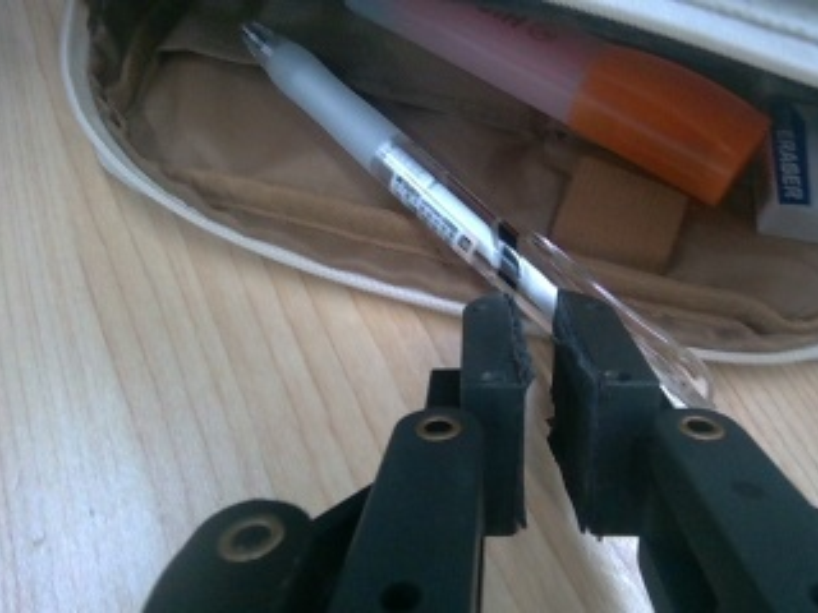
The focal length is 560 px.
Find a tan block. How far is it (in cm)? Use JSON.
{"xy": [614, 213], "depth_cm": 12.7}
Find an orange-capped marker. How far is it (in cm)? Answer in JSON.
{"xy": [584, 88], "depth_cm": 12.6}
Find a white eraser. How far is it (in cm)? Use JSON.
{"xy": [806, 174], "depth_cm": 12.2}
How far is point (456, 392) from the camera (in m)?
0.082
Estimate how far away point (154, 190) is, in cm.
13.1
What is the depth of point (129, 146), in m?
0.141
